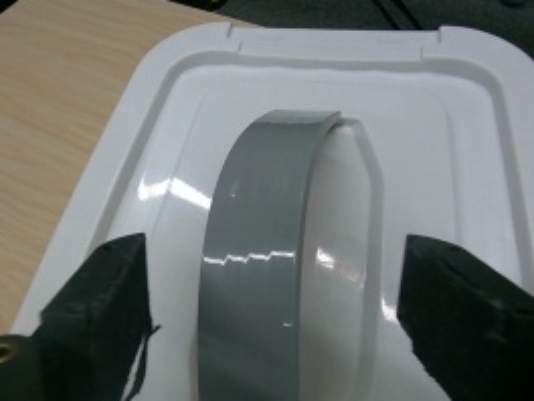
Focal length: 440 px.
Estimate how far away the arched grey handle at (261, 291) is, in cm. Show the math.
Physical size ≈ 2.4 cm
Edge pixels: (200, 283), (298, 296)
Size in pixels = √((298 − 200)² + (296 − 283)²) = 99 px
Distance = focal length × physical size / size in pixels = 440 × 2.4 / 99 = 10.7 cm
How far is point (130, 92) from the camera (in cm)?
19.7
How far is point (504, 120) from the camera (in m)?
0.162
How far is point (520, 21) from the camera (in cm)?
131.5
